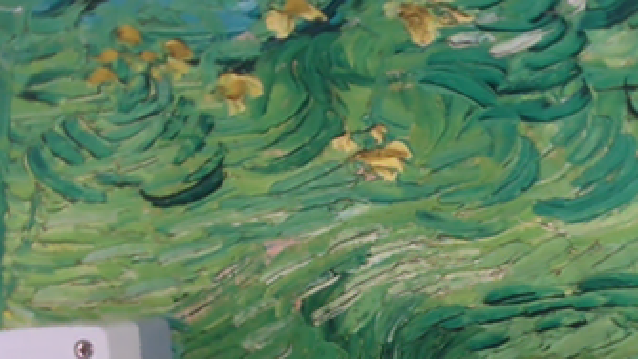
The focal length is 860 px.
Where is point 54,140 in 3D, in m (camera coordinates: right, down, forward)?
(-0.128, -0.018, 0.449)

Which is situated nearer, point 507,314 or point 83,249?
point 507,314

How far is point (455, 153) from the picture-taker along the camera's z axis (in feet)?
1.353

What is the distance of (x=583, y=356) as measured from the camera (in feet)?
1.282

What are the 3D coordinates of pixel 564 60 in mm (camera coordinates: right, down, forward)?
(117, -58, 407)

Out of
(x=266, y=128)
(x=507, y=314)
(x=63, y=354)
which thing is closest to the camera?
(x=63, y=354)

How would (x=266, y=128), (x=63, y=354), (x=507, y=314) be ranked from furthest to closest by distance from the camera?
(x=266, y=128), (x=507, y=314), (x=63, y=354)

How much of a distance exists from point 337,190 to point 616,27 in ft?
0.508

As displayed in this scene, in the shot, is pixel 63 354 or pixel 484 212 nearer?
pixel 63 354

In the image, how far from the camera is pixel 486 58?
41.4 centimetres

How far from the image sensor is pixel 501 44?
41.4cm

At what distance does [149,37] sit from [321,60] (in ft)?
0.280

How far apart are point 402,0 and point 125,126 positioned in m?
0.148

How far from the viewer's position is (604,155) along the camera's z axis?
0.399 m

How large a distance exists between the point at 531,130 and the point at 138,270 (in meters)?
0.202

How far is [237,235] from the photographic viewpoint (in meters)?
0.428

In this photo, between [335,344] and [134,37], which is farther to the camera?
[134,37]

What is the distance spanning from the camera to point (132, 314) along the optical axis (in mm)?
433

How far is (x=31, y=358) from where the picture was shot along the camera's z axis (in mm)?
362

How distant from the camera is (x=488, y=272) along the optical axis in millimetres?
404

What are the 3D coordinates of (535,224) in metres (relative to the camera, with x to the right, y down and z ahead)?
(0.103, 0.021, 0.402)

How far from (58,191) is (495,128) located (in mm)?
216

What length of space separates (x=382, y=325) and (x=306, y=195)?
73 millimetres
